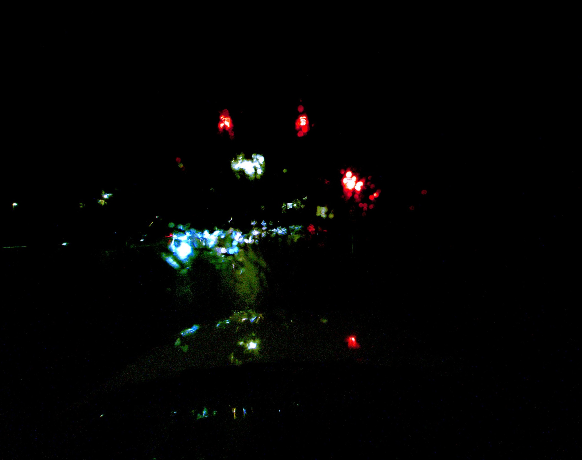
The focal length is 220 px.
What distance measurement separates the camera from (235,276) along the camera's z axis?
23.5 feet

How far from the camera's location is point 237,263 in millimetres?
9911

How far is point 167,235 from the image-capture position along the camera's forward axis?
35662 mm

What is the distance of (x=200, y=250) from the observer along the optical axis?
1892cm

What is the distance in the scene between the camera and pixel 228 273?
758cm

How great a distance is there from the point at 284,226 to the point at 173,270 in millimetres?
62601

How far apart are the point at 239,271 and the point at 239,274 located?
489 mm

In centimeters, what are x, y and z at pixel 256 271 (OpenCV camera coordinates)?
(-139, 152, 788)

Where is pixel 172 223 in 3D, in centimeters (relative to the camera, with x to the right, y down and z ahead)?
(-1793, -82, 3185)

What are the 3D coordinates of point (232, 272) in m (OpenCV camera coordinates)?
(-2.23, 1.54, 7.79)

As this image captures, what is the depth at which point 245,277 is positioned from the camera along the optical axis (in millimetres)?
7203

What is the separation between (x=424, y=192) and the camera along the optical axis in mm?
5168

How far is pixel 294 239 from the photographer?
2784 inches

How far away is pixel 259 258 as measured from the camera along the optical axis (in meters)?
11.4
